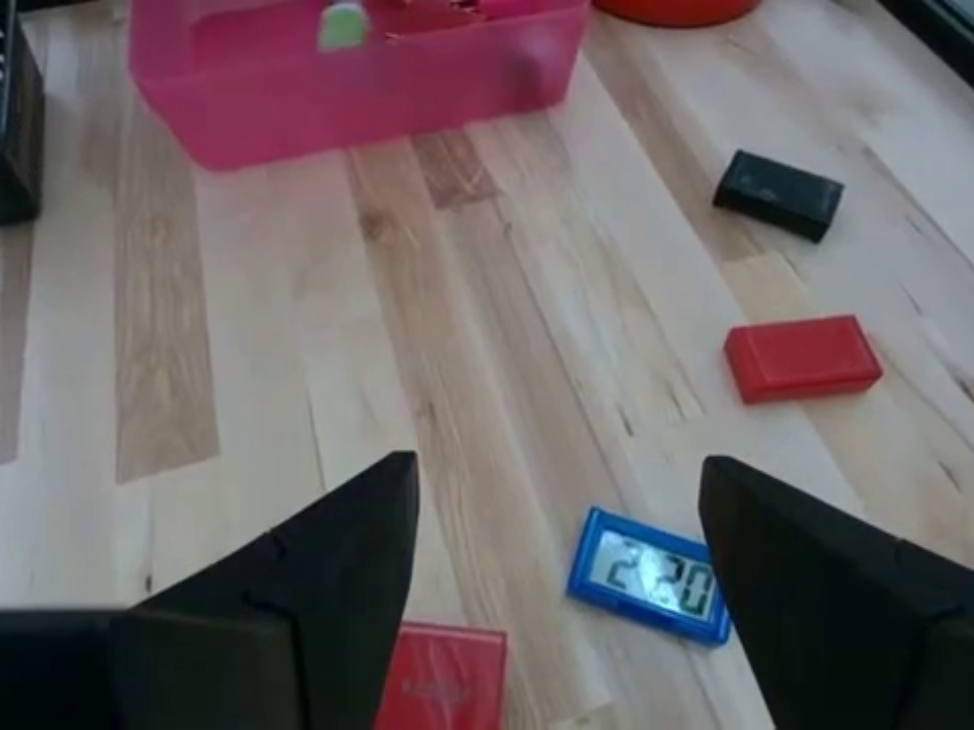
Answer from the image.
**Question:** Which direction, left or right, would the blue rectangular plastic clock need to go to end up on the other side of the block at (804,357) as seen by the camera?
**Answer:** right

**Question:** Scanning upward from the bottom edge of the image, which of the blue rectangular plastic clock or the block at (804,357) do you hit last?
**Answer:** the block

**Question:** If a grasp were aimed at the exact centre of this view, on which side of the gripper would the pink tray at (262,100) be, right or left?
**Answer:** left

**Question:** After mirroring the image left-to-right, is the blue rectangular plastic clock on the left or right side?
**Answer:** left

